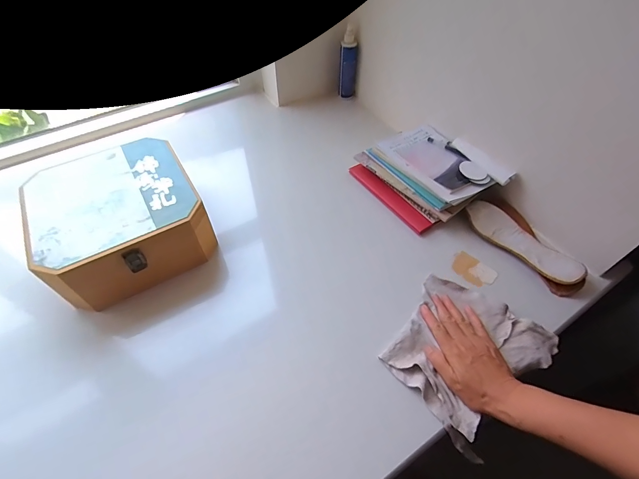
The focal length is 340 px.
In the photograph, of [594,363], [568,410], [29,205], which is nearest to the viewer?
[568,410]

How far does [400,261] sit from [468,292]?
0.52 metres

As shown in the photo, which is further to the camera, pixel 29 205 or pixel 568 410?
pixel 29 205

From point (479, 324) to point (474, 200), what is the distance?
0.25 metres

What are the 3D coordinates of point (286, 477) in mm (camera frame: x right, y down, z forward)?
(-114, 828, 1193)

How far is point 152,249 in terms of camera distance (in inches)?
20.06

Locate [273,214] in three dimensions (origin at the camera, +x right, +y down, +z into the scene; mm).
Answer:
(-154, -84, 1160)

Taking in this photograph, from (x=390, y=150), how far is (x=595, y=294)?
0.43 m

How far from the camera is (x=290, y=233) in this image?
118.3 centimetres

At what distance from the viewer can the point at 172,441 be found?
121.7 centimetres

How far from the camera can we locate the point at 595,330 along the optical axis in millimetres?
1152

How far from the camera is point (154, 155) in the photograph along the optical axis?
599mm

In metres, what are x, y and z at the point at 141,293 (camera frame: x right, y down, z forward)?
(-0.293, 0.089, 0.564)

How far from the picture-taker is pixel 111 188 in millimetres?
556

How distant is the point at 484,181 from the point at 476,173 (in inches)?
1.11

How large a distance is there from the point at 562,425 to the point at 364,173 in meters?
0.51

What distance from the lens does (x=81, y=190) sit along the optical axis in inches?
21.69

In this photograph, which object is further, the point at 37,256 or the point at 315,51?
the point at 315,51

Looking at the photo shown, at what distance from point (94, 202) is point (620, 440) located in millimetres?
716

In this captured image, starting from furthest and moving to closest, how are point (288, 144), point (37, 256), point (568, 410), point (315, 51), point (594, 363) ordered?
point (594, 363)
point (288, 144)
point (315, 51)
point (37, 256)
point (568, 410)

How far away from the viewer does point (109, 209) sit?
52.7cm

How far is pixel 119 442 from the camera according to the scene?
3.788 feet

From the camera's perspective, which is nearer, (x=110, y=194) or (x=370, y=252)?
(x=110, y=194)
